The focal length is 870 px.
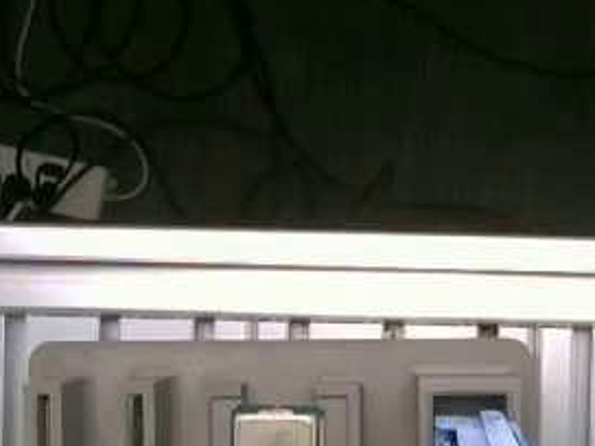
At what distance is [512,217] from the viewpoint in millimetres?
1147

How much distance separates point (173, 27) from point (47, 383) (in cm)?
94.3

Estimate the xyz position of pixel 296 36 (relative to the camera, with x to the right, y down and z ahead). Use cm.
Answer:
(0.3, -24.9, 120.3)

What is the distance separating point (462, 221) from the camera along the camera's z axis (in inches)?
45.51

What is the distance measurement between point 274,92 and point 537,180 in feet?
1.221

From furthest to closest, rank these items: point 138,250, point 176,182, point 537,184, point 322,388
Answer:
point 176,182 → point 537,184 → point 138,250 → point 322,388

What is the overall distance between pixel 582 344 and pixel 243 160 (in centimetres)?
89.0

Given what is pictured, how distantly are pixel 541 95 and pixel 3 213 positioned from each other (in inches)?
29.25

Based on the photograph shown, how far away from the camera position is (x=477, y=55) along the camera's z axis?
1.164 m

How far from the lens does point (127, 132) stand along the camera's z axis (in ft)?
4.052

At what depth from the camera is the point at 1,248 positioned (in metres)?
0.384

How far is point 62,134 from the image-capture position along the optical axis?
1250mm

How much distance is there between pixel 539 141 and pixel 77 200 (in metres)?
0.628

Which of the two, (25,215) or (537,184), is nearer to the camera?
(537,184)

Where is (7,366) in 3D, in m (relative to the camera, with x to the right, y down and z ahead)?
(-0.118, 0.060, 0.379)

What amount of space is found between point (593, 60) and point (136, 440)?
0.973m

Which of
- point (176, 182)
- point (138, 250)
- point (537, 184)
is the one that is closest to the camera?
point (138, 250)

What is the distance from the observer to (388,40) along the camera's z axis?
1183 mm

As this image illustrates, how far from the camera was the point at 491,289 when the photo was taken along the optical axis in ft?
1.161

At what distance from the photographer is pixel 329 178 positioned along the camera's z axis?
1.187m

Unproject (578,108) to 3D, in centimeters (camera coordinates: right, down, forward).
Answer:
(37.8, -15.7, 114.1)

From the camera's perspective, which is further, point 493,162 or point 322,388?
point 493,162
